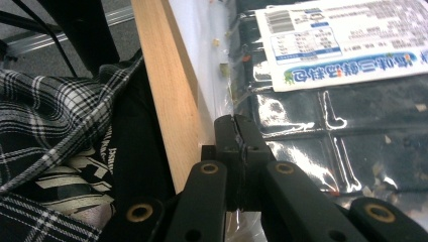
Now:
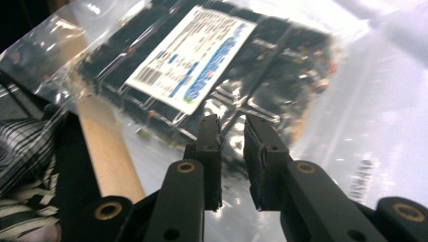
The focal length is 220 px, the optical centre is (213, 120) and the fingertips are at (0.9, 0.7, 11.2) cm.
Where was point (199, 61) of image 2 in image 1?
[343, 49]
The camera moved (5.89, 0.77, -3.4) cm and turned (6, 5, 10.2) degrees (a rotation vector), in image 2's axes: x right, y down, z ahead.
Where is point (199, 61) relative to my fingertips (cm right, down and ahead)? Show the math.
In image 1: (343, 49)
Lens distortion: small
Without the rotation = (343, 49) rotated by (-6, -5, -10.2) degrees = (304, 58)
Shift in x = 304 - 199 = 105 px
Pixels from centre = 304 - 213 = 91 px
Depth = (focal length × move right - pixels from centre × move ahead) / shift = (220 × 5.89 - 91 × (-3.4)) / 105 = (1295.8 - (-309.4)) / 105 = 1605.2 / 105 = 15.3 cm
Right of the camera = (x - centre x) × depth / focal length = (199 - 213) × 15.3 / 220 = -1.0 cm
Down from the camera = (y - centre y) × depth / focal length = (61 - 120) × 15.3 / 220 = -4.1 cm
Offset = (right, down, depth) - fingertips = (-1.0, -4.1, 15.3) - (0.9, 0.7, 11.2) = (-1.9, -4.8, 4.1) cm
Between the fingers? no
